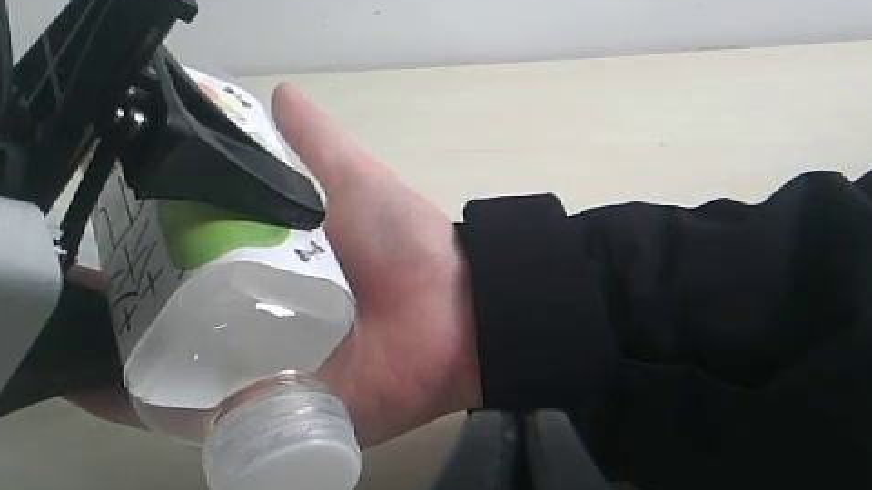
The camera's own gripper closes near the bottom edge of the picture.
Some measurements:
**Gripper needs to go left or right to reach the white-capped bottle at (237, 325)? Use a full sentence.**
With the gripper as reference, the white-capped bottle at (237, 325) sits to the left.

**how far forward must the claw go to be level with the white-capped bottle at (237, 325)
A rough figure will do. Use a full sentence.**
Measured along the approach axis, the fingertips are short of the white-capped bottle at (237, 325) by 0.11 m.

